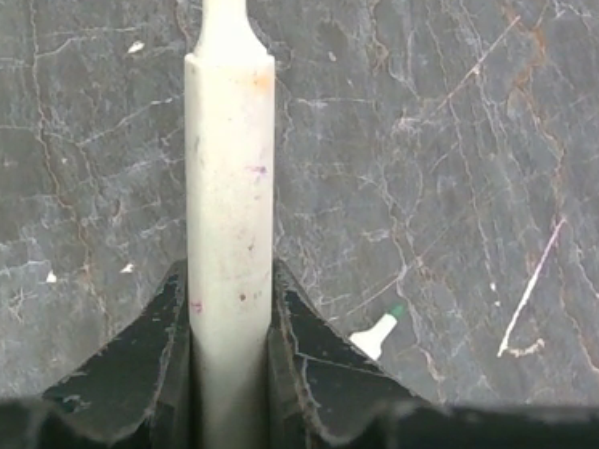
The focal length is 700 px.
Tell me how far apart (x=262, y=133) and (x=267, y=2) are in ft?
0.553

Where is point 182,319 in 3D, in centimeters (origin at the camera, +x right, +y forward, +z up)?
(-1.8, 10.7, -1.5)

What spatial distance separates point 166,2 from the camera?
0.752ft

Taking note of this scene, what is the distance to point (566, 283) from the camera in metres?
0.310

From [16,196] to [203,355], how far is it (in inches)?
5.07

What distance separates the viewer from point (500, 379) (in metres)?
0.290

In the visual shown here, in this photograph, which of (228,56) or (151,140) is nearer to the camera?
(228,56)

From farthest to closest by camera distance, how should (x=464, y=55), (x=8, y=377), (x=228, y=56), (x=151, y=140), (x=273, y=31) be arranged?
(x=464, y=55), (x=273, y=31), (x=151, y=140), (x=8, y=377), (x=228, y=56)

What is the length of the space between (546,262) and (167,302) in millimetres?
228

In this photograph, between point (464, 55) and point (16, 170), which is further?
point (464, 55)

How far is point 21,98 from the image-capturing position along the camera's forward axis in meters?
0.206

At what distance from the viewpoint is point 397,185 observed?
270 mm

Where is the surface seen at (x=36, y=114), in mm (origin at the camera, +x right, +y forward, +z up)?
(-82, 208, 34)

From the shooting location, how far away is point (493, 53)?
0.296 meters

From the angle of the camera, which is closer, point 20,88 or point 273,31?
point 20,88

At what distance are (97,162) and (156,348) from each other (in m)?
0.135

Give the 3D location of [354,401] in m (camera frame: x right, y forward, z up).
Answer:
(0.006, 0.079, -0.020)

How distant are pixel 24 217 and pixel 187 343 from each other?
12.7cm

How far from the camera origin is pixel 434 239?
0.278 metres

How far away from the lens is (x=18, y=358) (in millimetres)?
204

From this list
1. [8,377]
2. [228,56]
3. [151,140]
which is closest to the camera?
[228,56]

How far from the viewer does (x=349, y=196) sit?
0.260m

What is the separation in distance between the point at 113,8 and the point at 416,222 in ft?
0.452
